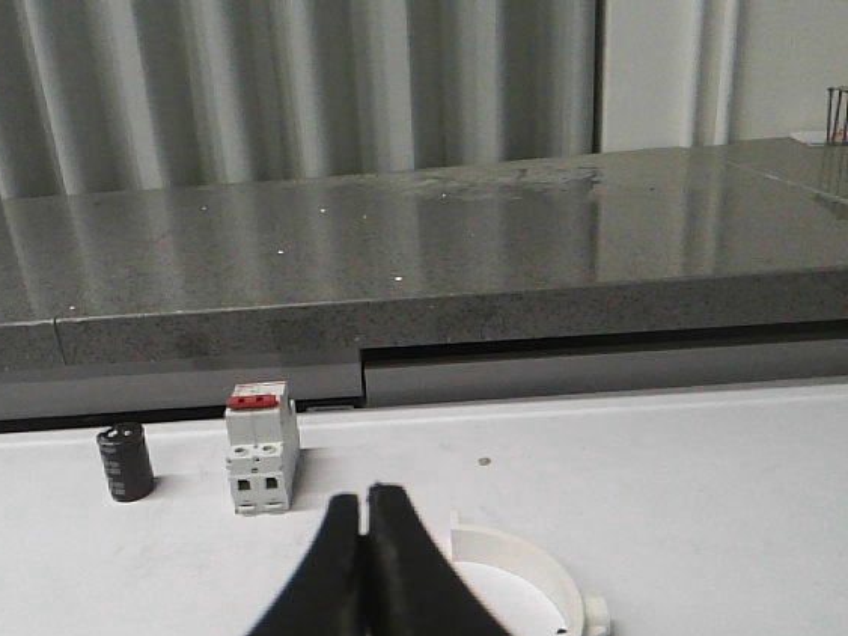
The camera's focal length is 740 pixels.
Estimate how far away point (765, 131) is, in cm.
112.3
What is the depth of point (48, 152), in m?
1.160
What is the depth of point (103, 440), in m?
0.494
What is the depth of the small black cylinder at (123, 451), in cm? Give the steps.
Physical span ~ 5.2 cm
Edges: (117, 424), (134, 499)
Span in the image = sqrt((134 - 117)**2 + (499 - 424)**2) = 77 px
Distance = focal length * physical span / span in the image = 740 * 5.2 / 77 = 50.0 cm
